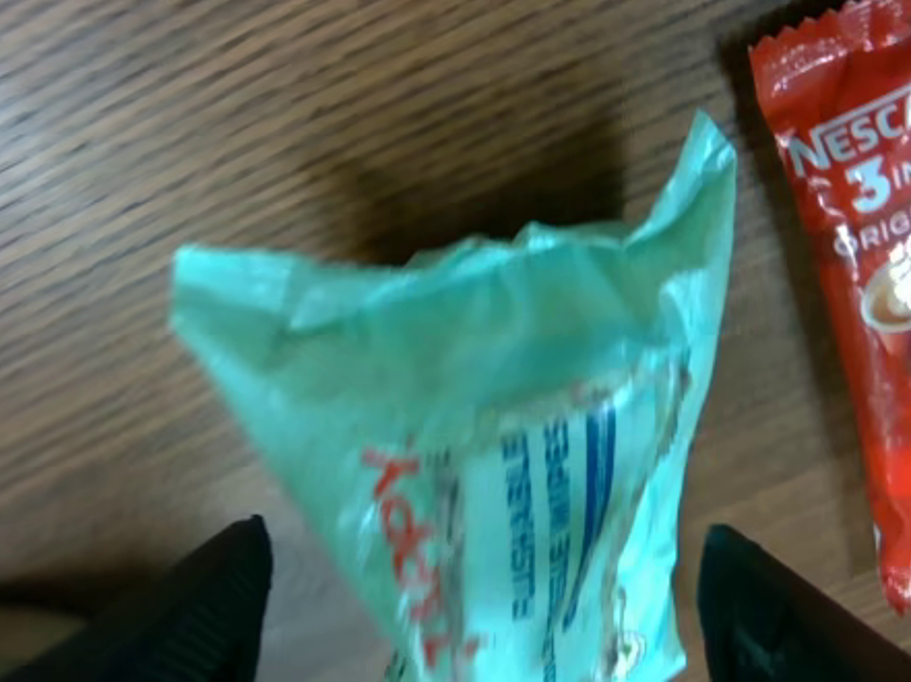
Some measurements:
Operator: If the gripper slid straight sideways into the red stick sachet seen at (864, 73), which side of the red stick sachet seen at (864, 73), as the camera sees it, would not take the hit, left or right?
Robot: right
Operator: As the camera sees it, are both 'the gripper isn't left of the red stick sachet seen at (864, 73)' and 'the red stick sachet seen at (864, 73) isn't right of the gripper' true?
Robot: no
